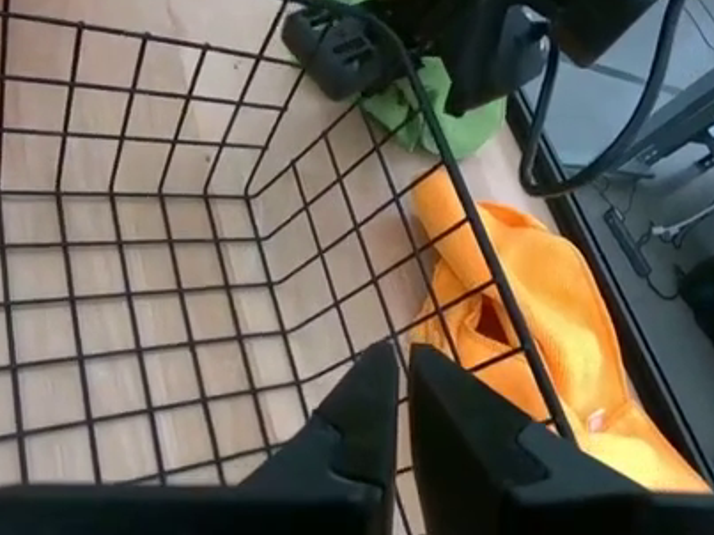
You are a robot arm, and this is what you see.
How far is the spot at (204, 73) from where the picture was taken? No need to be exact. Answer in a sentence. The distance from the camera to the spot at (204, 73) is 36 centimeters.
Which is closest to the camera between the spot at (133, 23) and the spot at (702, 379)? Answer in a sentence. When the spot at (133, 23) and the spot at (702, 379) are compared by distance to the camera, the closer is the spot at (133, 23).
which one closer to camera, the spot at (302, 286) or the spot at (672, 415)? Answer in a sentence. Between the spot at (302, 286) and the spot at (672, 415), the lens is nearest to the spot at (302, 286).
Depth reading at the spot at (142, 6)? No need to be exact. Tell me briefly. The spot at (142, 6) is at a depth of 36 centimeters.
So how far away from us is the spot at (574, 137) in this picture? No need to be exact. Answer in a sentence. The camera's distance to the spot at (574, 137) comes out to 233 centimeters.
